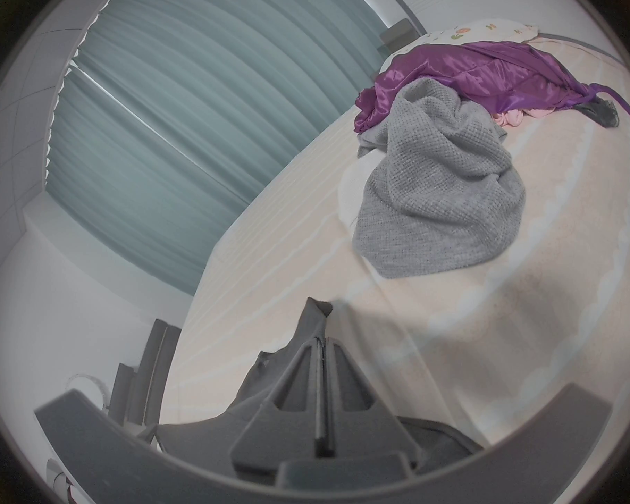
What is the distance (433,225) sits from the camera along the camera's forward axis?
5.02 inches

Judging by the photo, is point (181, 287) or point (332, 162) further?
point (181, 287)

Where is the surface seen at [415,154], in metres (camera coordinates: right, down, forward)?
(0.081, -0.078, 0.121)

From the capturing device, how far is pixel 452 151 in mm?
102

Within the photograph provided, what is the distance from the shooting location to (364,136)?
0.231 m

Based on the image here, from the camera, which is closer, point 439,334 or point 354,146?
point 439,334

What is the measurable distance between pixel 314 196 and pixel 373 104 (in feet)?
0.772

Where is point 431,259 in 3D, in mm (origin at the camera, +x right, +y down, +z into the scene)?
(94, 6, 128)

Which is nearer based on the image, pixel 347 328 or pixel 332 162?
pixel 347 328

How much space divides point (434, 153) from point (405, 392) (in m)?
0.183

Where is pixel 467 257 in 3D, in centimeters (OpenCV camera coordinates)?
(11.0, 0.4, 10.5)

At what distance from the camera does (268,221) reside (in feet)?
1.859

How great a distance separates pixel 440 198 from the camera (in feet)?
0.368

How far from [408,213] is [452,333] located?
101 mm

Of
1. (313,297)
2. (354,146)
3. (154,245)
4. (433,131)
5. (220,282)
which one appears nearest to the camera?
(433,131)

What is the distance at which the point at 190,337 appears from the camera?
0.565 metres

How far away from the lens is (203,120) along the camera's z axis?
0.951m

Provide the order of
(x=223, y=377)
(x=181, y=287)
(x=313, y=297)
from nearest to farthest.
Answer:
(x=313, y=297)
(x=223, y=377)
(x=181, y=287)

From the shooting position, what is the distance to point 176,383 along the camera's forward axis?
0.457m

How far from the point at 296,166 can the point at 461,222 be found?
80.7 cm

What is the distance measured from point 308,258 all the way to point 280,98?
1.244 meters

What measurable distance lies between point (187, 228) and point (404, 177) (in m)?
1.893

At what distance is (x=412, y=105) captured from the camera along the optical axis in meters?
0.106
